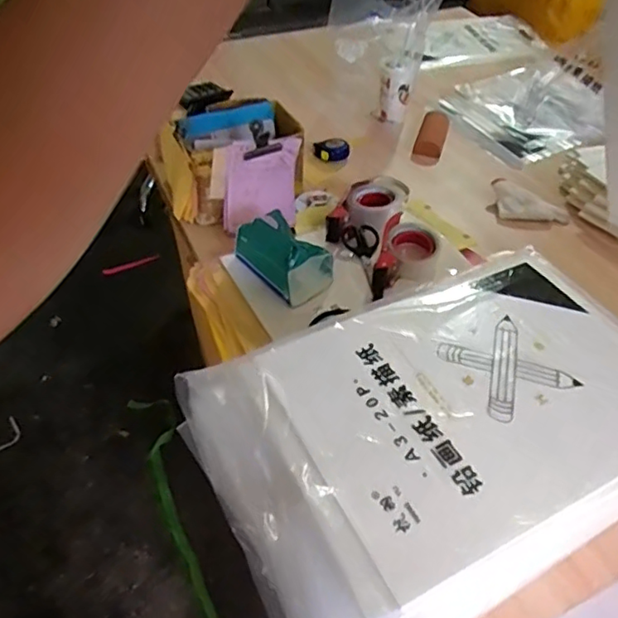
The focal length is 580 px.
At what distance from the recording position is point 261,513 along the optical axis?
529 mm

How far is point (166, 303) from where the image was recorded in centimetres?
188.3

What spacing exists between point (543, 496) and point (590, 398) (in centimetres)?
13.4

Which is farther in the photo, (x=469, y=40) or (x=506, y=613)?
(x=469, y=40)

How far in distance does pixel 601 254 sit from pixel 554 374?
543mm

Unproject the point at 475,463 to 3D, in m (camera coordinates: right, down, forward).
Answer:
(0.161, 0.149, 0.562)

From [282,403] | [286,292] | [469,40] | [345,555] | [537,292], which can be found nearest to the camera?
[345,555]

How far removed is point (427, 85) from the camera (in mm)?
1474

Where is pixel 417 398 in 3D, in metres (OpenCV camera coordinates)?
(0.114, 0.094, 0.612)

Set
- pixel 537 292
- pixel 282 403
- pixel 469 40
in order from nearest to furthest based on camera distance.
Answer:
pixel 282 403 < pixel 537 292 < pixel 469 40

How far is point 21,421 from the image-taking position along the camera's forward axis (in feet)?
5.328

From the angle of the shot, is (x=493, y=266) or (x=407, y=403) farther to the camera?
(x=493, y=266)

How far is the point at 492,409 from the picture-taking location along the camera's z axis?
0.604m

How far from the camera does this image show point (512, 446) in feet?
1.884

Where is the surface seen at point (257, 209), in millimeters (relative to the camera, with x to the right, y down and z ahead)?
(-95, -183, 1068)

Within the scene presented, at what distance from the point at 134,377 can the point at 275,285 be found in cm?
100.1

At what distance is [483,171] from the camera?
48.80 inches

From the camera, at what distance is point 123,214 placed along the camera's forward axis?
6.638 feet

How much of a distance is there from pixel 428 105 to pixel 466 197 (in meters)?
0.347

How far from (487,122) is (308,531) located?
1147 millimetres

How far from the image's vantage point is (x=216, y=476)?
55.4cm

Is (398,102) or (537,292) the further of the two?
(398,102)

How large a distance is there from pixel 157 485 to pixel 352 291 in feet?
2.759
